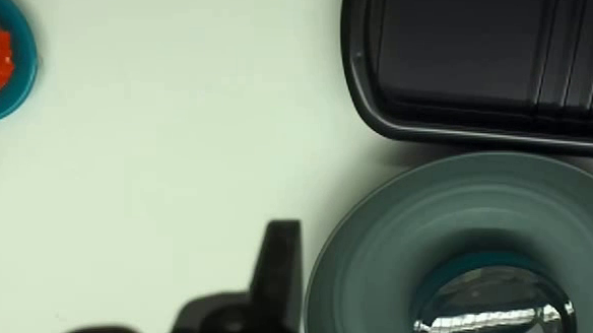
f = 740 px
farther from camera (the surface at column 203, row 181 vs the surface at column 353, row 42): The surface at column 203, row 181.
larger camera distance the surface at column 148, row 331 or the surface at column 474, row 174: The surface at column 148, row 331.
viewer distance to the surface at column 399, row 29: 47 cm.
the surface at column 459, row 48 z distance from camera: 47 cm.
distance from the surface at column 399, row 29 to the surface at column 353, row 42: 4 cm.
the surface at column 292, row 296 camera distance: 14 cm.
